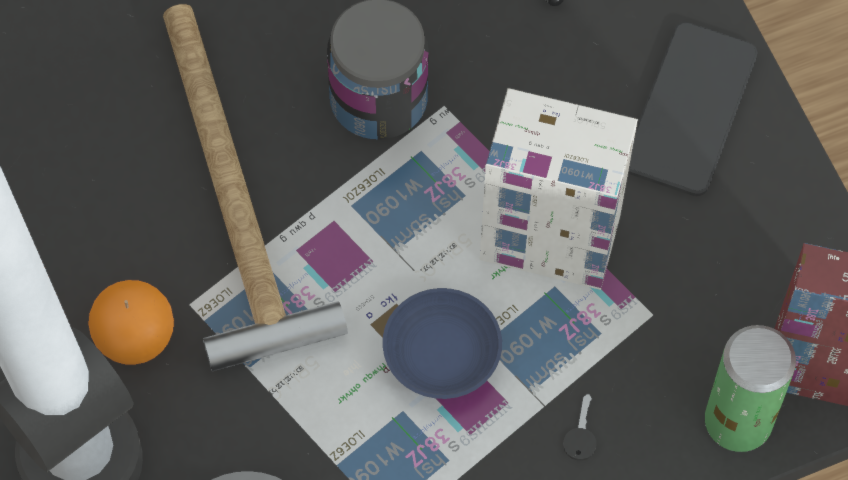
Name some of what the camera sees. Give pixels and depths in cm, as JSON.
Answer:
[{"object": "hammer", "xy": [240, 220], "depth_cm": 199.4}, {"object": "bowl", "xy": [442, 343], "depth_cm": 197.4}]

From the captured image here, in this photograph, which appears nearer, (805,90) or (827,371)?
(827,371)

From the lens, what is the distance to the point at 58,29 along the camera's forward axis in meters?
2.095

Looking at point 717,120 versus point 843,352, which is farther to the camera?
point 717,120

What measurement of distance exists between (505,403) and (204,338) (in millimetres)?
240

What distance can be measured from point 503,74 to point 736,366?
377 mm

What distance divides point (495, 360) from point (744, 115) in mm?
308

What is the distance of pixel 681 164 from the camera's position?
203.7 centimetres

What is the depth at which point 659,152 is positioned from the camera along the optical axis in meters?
2.042

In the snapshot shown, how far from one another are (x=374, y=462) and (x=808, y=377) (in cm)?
34.0

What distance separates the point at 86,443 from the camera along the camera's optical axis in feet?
6.014

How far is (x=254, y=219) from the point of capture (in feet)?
6.563

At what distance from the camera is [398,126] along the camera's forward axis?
2.035m

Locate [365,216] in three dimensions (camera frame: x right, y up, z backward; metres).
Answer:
(-0.047, 0.019, -2.024)

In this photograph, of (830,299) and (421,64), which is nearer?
(830,299)

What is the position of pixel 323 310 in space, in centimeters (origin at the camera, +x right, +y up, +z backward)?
(-7.8, -5.5, -196.2)

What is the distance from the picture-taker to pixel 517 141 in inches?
73.29

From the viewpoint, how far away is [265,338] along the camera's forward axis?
1.951 m
